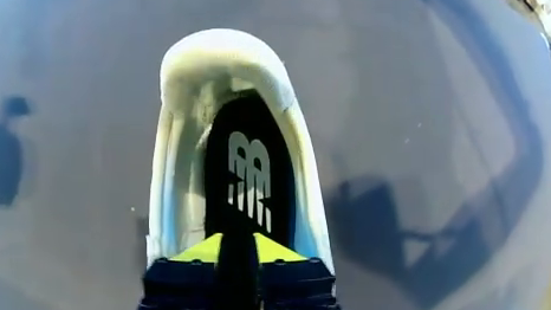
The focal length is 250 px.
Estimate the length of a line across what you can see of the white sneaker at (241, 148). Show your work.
Real size ≈ 6.9 cm
Endpoints: (155, 145), (312, 152)
Size in the image = sqrt((312 - 155)^2 + (152 - 145)^2) = 157 px
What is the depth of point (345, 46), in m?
0.202
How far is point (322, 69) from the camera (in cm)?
19.9
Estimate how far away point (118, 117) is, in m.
0.198
